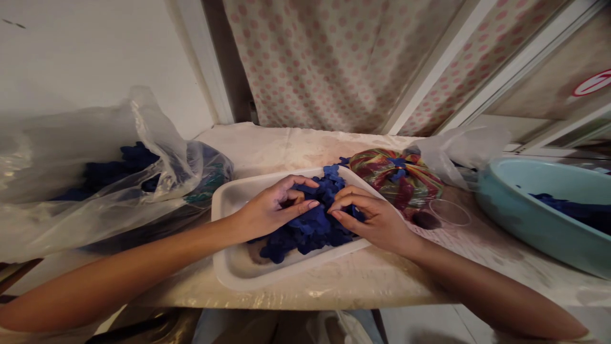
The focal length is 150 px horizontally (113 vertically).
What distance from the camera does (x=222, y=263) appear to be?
0.575ft

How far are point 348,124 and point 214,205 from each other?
2.789ft

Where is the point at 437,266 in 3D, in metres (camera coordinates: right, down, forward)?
(0.159, 0.144, 0.172)

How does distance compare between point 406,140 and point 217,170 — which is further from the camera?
point 406,140

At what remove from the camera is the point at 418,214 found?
31.1cm

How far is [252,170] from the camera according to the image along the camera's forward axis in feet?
1.38

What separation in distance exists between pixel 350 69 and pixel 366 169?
0.59 metres

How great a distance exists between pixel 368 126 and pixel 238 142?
709 millimetres

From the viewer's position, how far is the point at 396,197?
32.5 centimetres

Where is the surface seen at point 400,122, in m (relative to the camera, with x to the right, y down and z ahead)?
(0.455, -0.299, 0.670)

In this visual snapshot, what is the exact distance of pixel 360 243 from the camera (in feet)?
0.68

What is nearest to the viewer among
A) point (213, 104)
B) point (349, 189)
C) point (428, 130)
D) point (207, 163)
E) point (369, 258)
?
point (349, 189)

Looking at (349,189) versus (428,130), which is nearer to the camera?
(349,189)

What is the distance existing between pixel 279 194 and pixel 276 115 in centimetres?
73.6

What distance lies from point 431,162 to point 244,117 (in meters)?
0.83

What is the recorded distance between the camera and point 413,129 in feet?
2.73

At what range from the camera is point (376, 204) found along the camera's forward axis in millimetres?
174

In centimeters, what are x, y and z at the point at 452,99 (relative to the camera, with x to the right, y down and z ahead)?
(71.4, -45.2, 69.7)

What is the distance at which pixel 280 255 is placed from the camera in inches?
9.08

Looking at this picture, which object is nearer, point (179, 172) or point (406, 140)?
point (179, 172)

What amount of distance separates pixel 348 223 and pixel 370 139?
0.62 meters

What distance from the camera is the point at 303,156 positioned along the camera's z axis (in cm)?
50.1

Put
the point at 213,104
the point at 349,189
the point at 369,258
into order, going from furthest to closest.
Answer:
the point at 213,104 > the point at 369,258 > the point at 349,189
